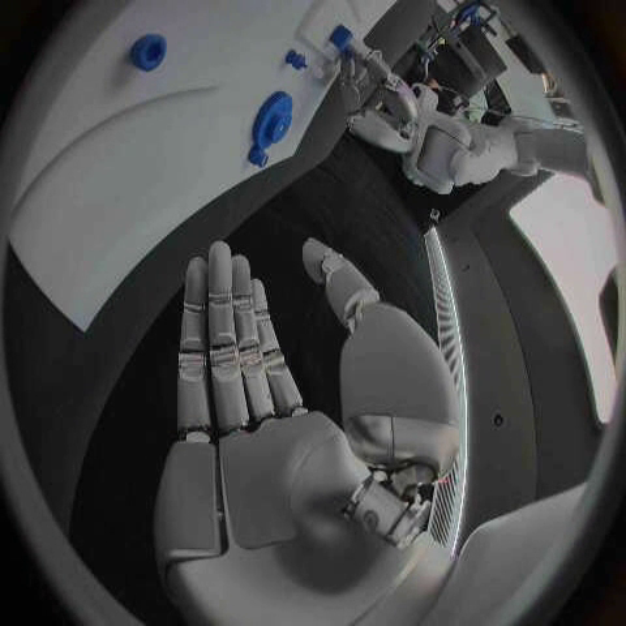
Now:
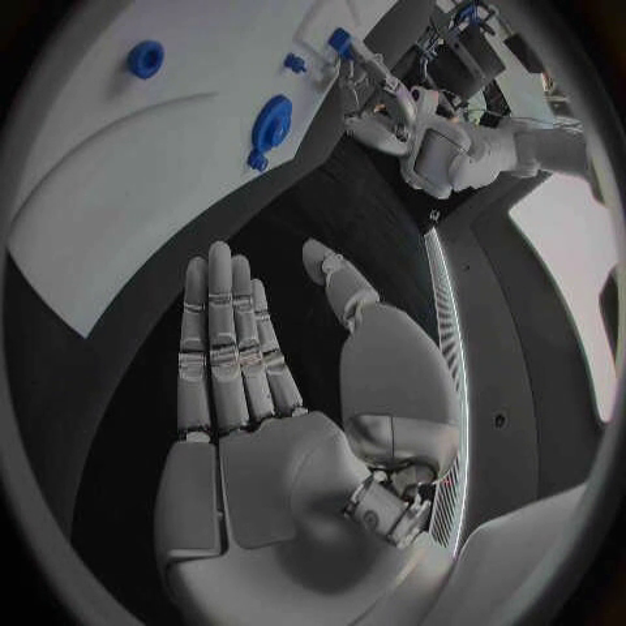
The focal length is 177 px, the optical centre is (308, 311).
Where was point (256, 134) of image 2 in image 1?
[256, 131]
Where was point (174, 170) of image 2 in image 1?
[172, 165]
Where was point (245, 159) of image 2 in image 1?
[246, 155]
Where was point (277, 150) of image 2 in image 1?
[277, 146]
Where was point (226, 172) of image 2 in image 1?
[225, 168]
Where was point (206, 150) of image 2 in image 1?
[206, 145]
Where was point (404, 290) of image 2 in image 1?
[405, 289]
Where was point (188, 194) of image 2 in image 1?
[187, 190]
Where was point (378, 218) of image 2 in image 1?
[379, 217]
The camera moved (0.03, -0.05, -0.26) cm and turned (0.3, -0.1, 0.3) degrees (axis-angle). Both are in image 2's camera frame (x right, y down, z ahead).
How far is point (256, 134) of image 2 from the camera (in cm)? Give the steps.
In image 1: (256, 131)
Lens distortion: too large to triangulate
Estimated depth ≈ 14.9 cm
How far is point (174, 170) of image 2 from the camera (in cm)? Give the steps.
In image 1: (172, 165)
Lens distortion: too large to triangulate
Estimated depth ≈ 9.4 cm
